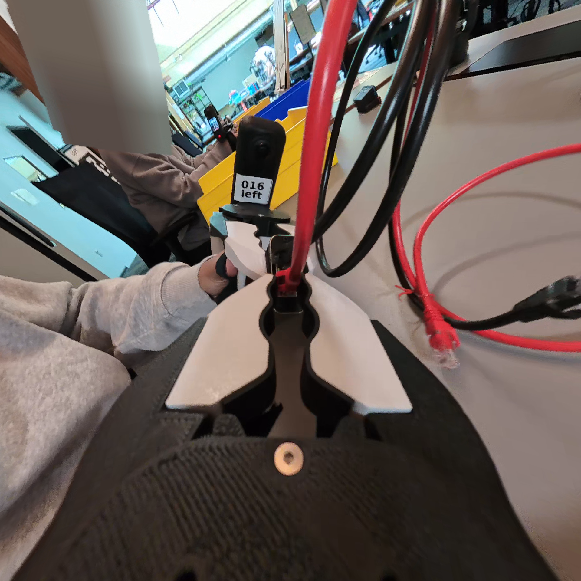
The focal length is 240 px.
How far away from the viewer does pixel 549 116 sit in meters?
0.27

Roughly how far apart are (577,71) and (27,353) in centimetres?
70.5

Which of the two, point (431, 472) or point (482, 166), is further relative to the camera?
point (482, 166)

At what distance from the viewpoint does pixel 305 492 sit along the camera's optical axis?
4.6 centimetres

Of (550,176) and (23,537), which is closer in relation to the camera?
(23,537)

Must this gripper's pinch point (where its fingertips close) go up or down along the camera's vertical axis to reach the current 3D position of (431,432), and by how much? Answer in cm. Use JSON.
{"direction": "down", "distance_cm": 4.2}

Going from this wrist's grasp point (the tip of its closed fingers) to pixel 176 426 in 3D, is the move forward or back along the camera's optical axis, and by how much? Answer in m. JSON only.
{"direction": "back", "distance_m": 0.086}

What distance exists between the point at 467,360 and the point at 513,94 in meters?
0.40

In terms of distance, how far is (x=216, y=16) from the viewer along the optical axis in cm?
466.4

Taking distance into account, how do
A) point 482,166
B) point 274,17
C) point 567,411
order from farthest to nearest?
point 274,17 > point 482,166 > point 567,411

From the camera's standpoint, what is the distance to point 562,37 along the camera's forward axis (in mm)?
361

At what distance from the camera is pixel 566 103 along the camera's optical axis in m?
0.27

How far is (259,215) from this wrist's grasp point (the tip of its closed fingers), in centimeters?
12.1

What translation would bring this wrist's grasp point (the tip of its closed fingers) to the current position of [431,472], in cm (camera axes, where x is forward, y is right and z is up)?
(-9.6, 2.9, -4.4)

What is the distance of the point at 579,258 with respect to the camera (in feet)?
0.54

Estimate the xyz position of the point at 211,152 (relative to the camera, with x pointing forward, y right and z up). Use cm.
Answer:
(98.3, -31.8, 55.4)

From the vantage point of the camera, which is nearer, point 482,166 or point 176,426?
point 176,426

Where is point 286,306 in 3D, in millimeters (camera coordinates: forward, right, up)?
(142, -2, -9)

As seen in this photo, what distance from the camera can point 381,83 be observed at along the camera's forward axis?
2.288ft

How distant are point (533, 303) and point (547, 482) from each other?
83 mm

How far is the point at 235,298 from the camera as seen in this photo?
106 mm

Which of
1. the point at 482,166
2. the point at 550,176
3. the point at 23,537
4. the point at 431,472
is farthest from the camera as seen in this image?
the point at 482,166

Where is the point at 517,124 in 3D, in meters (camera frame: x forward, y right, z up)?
(0.286, 0.267, 0.194)

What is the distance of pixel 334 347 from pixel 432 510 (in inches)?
1.78

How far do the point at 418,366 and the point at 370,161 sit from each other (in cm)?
7.7

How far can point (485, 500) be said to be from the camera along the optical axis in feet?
0.16
